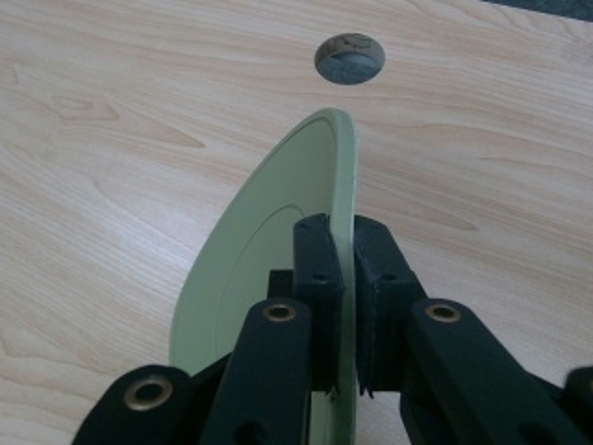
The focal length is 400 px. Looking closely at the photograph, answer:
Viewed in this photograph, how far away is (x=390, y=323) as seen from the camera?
78 millimetres

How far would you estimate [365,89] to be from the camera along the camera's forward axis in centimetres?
27.2

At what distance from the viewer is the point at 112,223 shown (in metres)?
0.25

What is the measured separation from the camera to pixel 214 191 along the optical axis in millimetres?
252

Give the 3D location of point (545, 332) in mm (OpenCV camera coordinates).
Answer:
(124, 55, 198)

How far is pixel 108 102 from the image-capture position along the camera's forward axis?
292mm

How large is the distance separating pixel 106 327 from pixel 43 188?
0.11m

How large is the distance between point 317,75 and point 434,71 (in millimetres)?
80

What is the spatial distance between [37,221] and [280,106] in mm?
173

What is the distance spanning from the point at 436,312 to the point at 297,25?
11.25 inches

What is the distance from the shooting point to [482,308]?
20.6 cm

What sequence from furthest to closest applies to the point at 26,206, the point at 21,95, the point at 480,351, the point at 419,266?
the point at 21,95, the point at 26,206, the point at 419,266, the point at 480,351

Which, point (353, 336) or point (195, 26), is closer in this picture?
point (353, 336)

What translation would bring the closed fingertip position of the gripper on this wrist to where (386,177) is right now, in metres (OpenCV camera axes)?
(0.044, -0.034, 0.130)

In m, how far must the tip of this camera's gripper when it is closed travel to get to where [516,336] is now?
0.14

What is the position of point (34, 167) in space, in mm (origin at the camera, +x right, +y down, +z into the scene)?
(-178, -37, 275)

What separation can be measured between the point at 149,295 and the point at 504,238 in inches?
7.90

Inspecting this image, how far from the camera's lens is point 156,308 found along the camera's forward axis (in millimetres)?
224

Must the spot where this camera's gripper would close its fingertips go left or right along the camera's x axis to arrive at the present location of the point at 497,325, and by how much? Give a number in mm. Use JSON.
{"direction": "right", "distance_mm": 92}

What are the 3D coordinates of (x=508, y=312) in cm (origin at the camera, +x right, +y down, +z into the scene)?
(10.9, 4.6, 20.4)

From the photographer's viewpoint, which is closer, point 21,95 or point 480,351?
point 480,351

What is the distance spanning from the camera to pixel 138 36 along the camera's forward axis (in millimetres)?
318

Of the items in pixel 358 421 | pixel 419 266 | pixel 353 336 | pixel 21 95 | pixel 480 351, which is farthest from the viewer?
pixel 21 95

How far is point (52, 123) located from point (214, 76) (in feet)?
0.40

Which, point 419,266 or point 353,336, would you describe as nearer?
point 353,336

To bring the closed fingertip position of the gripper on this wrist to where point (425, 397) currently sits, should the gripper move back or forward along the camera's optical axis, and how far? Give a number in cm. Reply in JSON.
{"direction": "back", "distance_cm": 4.3}

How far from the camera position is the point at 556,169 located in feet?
0.76
